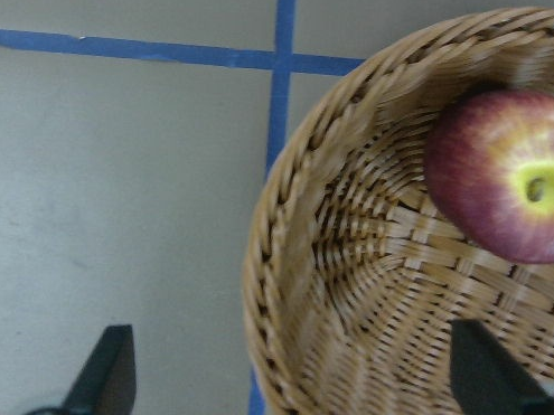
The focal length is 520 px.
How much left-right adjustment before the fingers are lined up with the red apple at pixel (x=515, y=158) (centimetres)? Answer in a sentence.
Centering the tool tip on the red apple at pixel (x=515, y=158) calls for a sideways translation of 9.3 centimetres right.
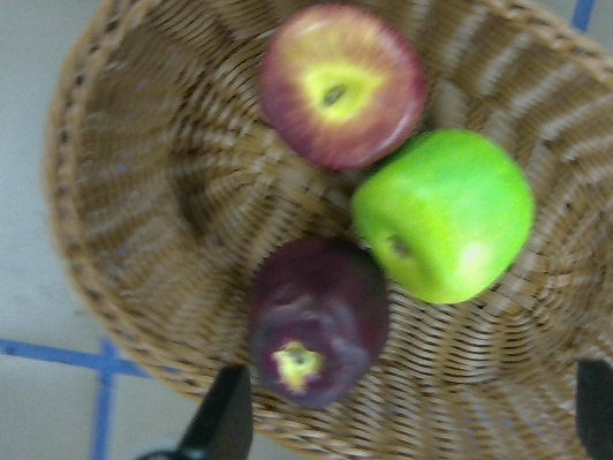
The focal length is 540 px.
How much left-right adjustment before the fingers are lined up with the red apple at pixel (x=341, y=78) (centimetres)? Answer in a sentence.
Centering the tool tip on the red apple at pixel (x=341, y=78) calls for a sideways translation of 2.4 centimetres left.
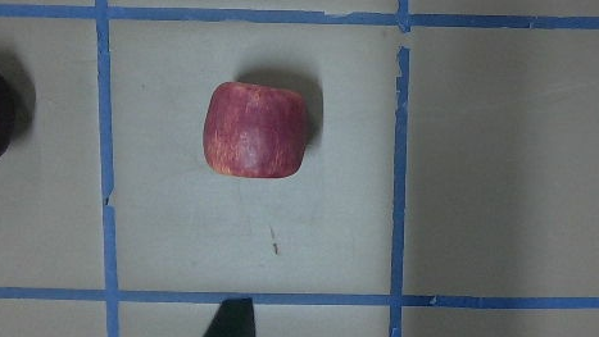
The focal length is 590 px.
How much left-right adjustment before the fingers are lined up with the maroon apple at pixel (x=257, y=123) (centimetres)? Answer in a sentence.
Centering the tool tip on the maroon apple at pixel (x=257, y=123) calls for a sideways translation of 10.7 centimetres left.
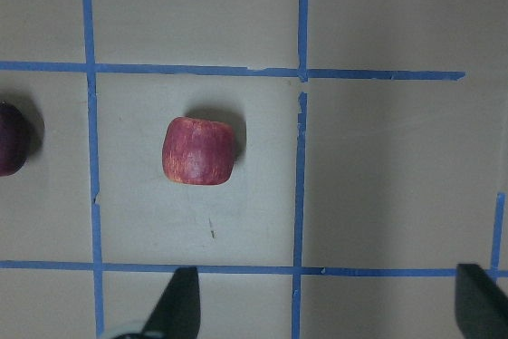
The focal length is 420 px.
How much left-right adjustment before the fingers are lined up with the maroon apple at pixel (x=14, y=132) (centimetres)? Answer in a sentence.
Centering the tool tip on the maroon apple at pixel (x=14, y=132) calls for a sideways translation of 31.3 centimetres left.
